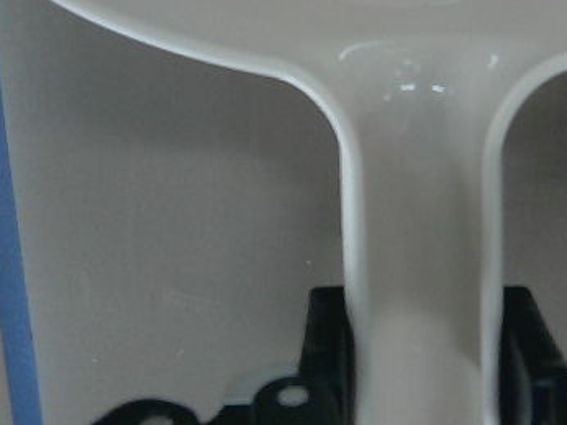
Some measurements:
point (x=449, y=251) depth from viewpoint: 6.0 in
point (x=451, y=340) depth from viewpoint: 6.1 in
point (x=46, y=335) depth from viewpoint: 9.8 in
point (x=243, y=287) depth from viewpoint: 9.2 in
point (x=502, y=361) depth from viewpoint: 5.7 in
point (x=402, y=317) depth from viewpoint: 6.2 in
